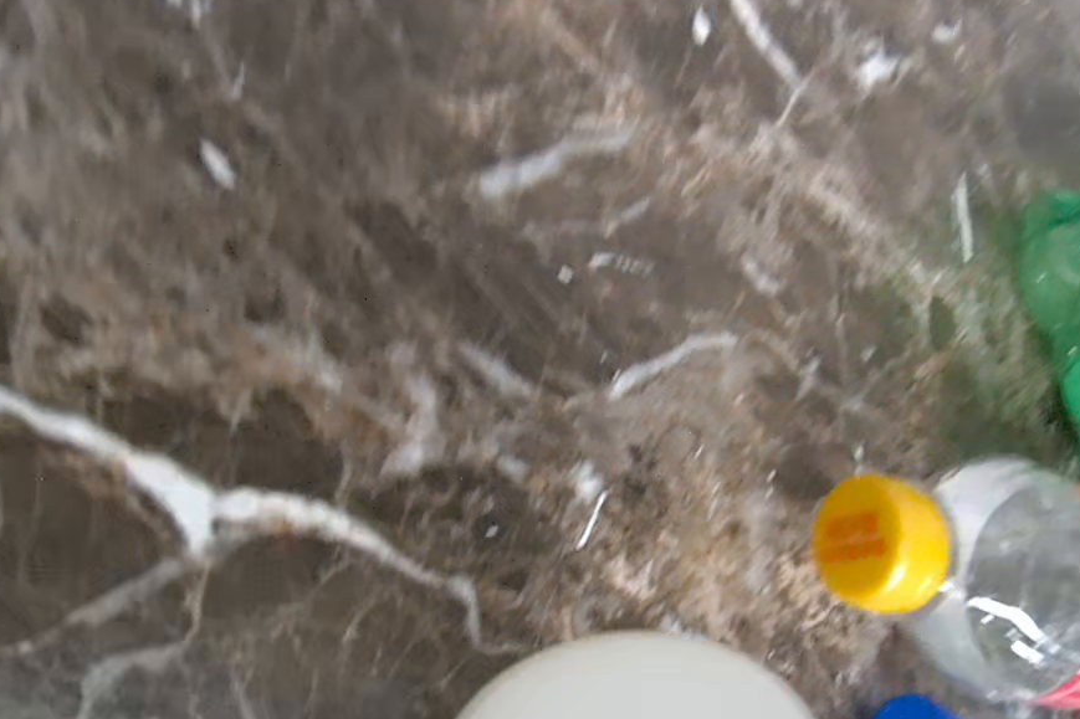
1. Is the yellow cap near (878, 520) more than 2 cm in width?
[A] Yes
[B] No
[A]
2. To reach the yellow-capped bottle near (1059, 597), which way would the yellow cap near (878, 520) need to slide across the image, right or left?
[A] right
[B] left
[A]
